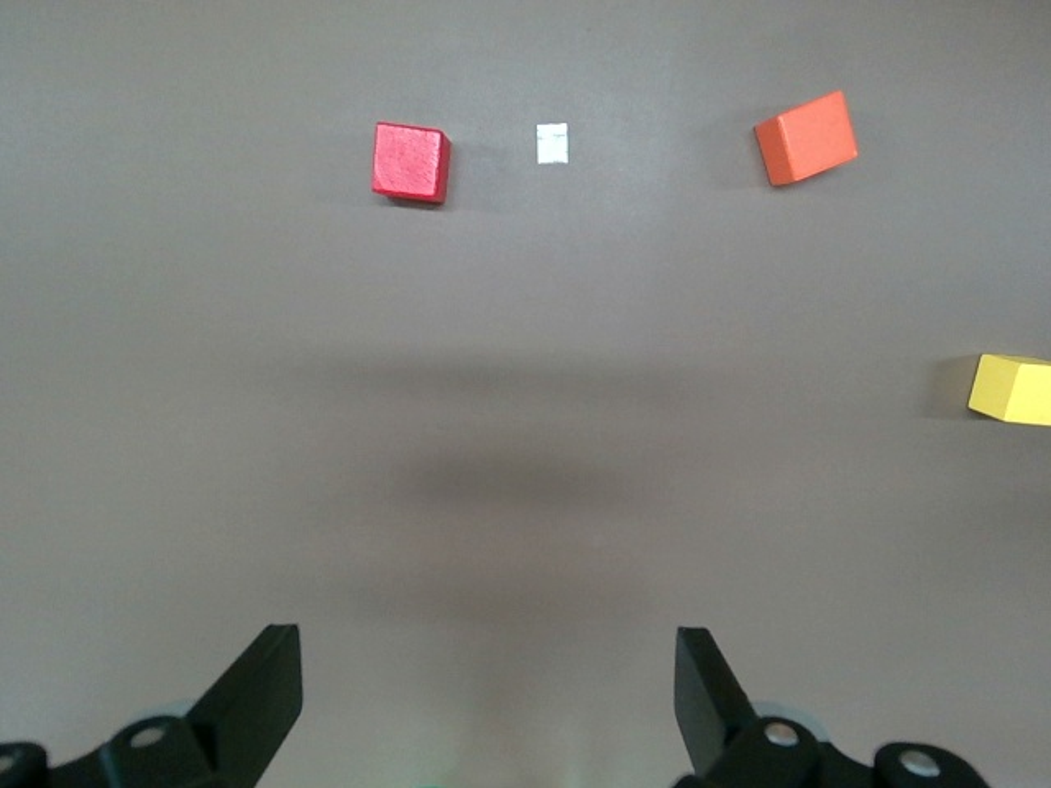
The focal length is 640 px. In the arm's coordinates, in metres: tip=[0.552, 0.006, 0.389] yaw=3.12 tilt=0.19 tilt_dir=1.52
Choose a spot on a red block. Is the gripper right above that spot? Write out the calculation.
Red block: at (411, 155)
Where the gripper would land: (520, 348)
Gap right in the image ≈ -0.075 m
Gap up in the image ≈ 0.154 m
Image right, in the arm's axes = (cos(yaw), sin(yaw)) = (cos(3.12), sin(3.12)) = (-1.000, 0.022)
Image up, in the arm's axes = (-sin(yaw), cos(yaw)) = (-0.022, -1.000)
Move = gap right × image right + gap up × image up = -0.075 × (-1.000, 0.022) + 0.154 × (-0.022, -1.000) = (0.072, -0.156) m
Goal = tip + move = (0.552, 0.006) + (0.072, -0.156) = (0.624, -0.150) m
Distance to move = √(0.072² + (-0.156)²) = 0.172 m
Lined up (within 0.02 m)? 0.172 ≥ 0.02, so no
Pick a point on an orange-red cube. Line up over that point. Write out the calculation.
Orange-red cube: at (805, 140)
Where the gripper would land: (520, 348)
Gap right in the image ≈ 0.214 m
Gap up in the image ≈ 0.159 m
Image right, in the arm's axes = (cos(yaw), sin(yaw)) = (cos(3.12), sin(3.12)) = (-1.000, 0.022)
Image up, in the arm's axes = (-sin(yaw), cos(yaw)) = (-0.022, -1.000)
Move = gap right × image right + gap up × image up = 0.214 × (-1.000, 0.022) + 0.159 × (-0.022, -1.000) = (-0.217, -0.154) m
Goal = tip + move = (0.552, 0.006) + (-0.217, -0.154) = (0.335, -0.148) m
Distance to move = √((-0.217)² + (-0.154)²) = 0.266 m
Lined up to begin with (within 0.02 m)? 0.266 ≥ 0.02, so no
